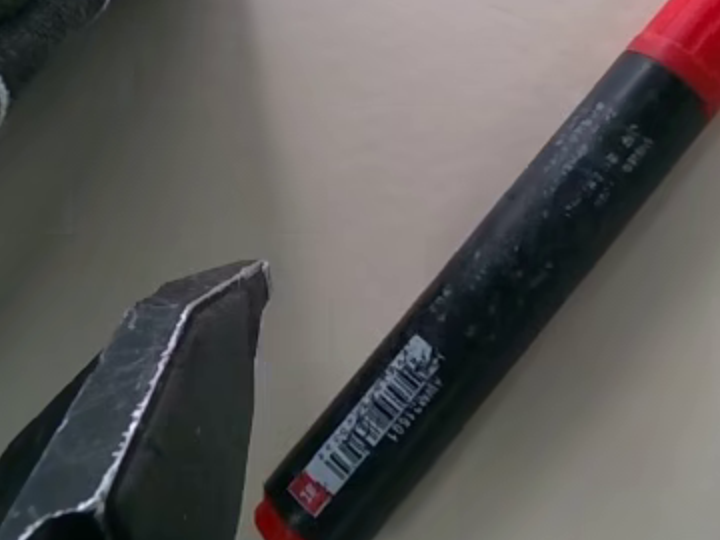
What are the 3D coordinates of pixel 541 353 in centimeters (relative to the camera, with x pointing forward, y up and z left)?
(12.5, -1.3, -2.9)

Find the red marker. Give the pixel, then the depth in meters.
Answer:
(543, 233), 0.117 meters

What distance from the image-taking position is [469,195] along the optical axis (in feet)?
0.427

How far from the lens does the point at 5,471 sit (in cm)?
6.5

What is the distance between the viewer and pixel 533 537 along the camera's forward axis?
12.2 cm

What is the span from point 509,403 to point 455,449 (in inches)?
0.44

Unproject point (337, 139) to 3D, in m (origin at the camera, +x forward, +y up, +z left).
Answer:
(0.137, 0.023, 0.004)

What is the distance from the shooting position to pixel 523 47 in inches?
5.10

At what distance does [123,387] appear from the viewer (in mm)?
70

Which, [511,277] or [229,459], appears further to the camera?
[511,277]

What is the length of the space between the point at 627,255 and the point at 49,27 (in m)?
0.091

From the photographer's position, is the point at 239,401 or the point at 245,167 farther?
the point at 245,167

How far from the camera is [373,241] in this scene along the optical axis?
0.438 feet

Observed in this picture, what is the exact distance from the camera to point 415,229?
5.19 inches

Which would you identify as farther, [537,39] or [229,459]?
[537,39]

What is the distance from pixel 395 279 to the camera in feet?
0.433

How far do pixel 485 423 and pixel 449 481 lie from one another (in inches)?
0.42
